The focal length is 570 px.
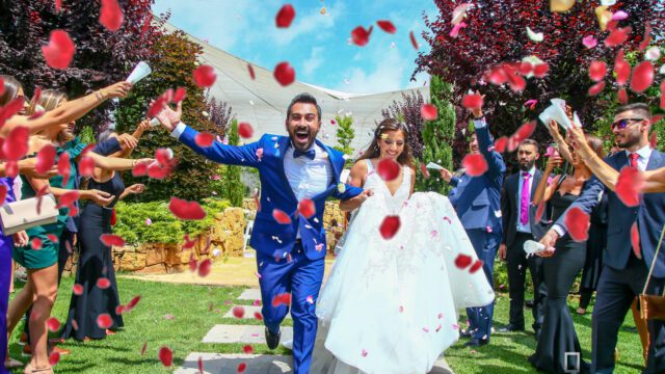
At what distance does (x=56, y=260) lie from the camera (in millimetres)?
3852

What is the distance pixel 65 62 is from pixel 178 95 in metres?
0.56

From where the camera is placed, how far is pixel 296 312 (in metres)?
3.93

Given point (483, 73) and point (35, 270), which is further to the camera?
point (483, 73)

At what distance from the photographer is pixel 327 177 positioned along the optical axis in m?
4.09

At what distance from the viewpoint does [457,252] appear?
432cm

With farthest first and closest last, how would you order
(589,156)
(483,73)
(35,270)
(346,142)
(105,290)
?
(346,142) > (483,73) > (105,290) > (35,270) > (589,156)

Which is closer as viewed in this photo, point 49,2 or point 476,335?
point 476,335

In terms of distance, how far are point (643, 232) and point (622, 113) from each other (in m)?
0.73

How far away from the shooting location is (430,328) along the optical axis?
12.1ft

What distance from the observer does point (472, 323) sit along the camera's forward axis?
5414 millimetres

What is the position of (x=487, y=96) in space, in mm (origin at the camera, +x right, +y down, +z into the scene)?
(2766, -1619, 10148)

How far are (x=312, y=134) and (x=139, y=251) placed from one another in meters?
6.47

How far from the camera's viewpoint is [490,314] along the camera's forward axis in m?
5.37

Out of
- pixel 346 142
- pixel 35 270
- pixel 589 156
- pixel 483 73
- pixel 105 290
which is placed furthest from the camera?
pixel 346 142

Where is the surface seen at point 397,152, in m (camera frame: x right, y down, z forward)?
(0.54, -0.29, 4.73)

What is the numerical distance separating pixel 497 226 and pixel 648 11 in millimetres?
7344

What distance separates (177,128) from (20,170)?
935 mm

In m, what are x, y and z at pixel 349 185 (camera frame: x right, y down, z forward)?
(0.13, -0.01, 4.25)

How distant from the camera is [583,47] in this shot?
9.65m

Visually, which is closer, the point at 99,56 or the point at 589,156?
the point at 589,156

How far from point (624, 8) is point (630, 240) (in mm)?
8766

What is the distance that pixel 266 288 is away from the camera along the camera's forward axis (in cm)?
399
